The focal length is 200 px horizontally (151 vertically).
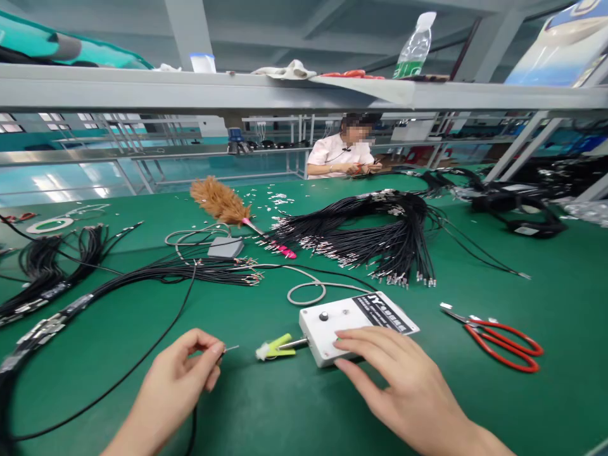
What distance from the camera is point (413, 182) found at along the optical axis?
121.7 cm

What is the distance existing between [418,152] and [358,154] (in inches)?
143.46

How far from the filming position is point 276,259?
512 mm

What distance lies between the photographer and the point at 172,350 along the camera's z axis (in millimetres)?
205

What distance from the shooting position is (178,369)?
0.195 metres

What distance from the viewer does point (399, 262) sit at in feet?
1.683

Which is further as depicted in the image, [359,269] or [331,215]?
[331,215]

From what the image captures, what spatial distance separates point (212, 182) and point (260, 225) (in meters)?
0.395

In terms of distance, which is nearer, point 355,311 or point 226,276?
point 355,311

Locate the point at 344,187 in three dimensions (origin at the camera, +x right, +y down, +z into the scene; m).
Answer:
(0.213, -0.286, 1.104)

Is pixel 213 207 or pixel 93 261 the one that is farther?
pixel 213 207

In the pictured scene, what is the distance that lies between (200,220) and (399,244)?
0.647 m

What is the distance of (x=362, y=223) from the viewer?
0.732m

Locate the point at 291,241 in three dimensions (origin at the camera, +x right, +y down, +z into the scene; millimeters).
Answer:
(-37, 51, 564)

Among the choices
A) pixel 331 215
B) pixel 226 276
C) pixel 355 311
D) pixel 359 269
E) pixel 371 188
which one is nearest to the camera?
pixel 355 311

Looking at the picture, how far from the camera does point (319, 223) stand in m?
0.650

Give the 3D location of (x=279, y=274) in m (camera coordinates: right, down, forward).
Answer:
(-0.059, 0.144, 0.466)

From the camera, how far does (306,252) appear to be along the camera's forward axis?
53.8 cm

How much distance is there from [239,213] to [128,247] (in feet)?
1.144

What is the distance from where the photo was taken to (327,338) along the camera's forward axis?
0.290m

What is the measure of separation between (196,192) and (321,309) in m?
0.795

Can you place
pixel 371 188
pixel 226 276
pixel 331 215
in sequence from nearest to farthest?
1. pixel 226 276
2. pixel 331 215
3. pixel 371 188

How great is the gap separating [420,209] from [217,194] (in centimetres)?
70.3
